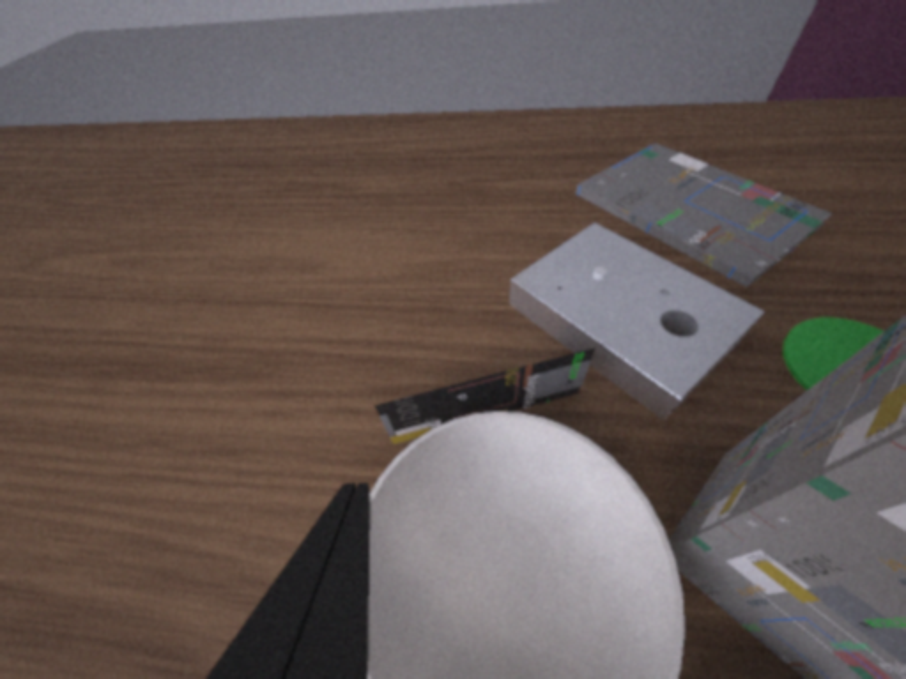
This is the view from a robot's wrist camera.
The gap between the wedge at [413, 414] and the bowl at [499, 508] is 0.019 m.
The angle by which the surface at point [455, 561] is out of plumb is 89 deg.
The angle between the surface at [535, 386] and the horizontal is 90 deg.
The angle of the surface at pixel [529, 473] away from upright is 50 deg.
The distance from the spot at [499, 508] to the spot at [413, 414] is 0.085 m.
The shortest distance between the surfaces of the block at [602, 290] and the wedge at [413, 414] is 0.022 m.
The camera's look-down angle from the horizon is 52 deg.
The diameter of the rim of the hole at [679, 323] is 0.028 m.
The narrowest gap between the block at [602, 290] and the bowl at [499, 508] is 0.079 m.
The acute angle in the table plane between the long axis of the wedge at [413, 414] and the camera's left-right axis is 15 deg.
